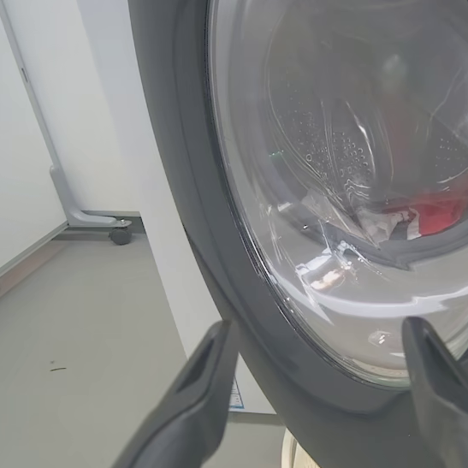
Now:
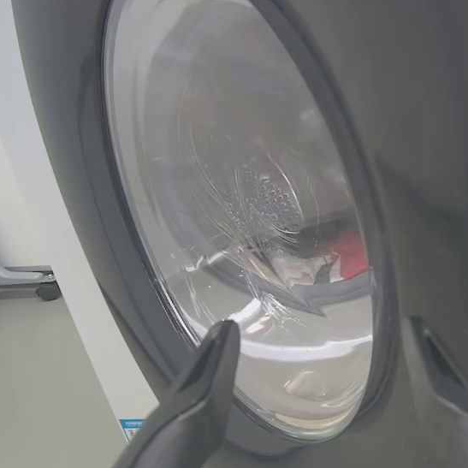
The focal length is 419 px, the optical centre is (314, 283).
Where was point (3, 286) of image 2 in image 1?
[80, 228]
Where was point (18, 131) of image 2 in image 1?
[106, 66]
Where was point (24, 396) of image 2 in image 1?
[98, 332]
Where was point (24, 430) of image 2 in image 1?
[97, 363]
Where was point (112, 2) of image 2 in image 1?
out of view
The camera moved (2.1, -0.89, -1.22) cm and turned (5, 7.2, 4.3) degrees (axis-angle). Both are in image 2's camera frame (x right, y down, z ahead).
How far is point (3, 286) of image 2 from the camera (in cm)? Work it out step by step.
Same point in image 1: (80, 228)
Lens distortion: too large to triangulate
Depth ≈ 105.0 cm
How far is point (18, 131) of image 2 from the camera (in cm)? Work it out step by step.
Same point in image 1: (106, 66)
Lens distortion: too large to triangulate
Depth ≈ 34.4 cm
